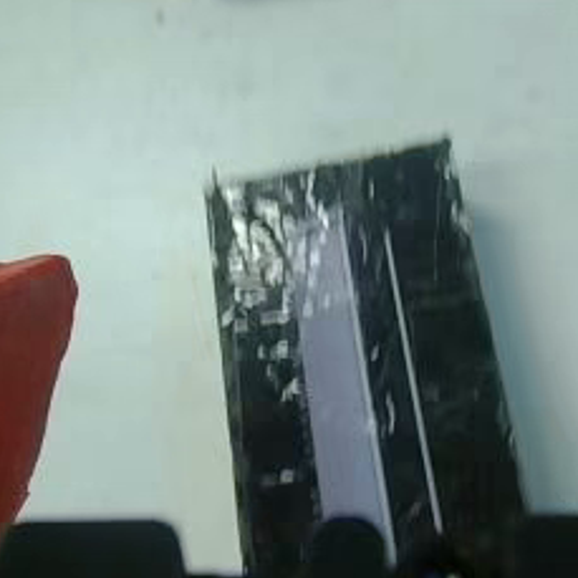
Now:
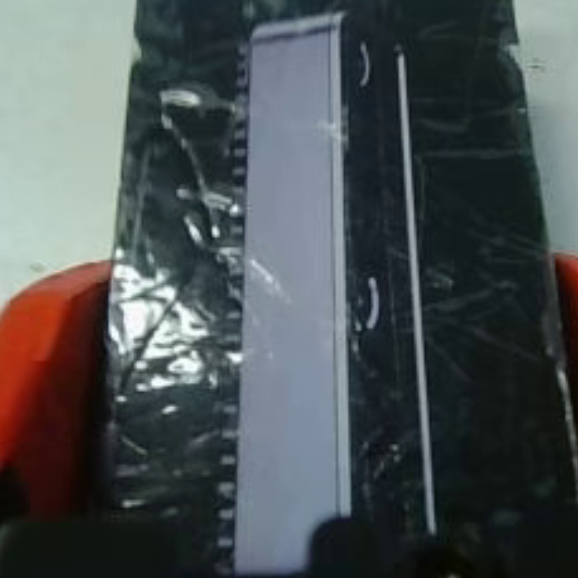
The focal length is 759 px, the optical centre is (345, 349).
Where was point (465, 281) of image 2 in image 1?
moved
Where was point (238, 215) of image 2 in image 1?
moved
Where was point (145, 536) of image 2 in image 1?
on the gripper
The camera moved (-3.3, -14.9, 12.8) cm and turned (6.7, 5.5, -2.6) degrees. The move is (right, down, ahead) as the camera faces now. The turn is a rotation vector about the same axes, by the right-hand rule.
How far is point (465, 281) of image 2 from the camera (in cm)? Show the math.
Match in image 1: it moved, so can't triangulate
Depth ≈ 10.2 cm
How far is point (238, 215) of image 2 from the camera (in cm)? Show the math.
Match in image 1: it moved, so can't triangulate
Depth ≈ 10.6 cm
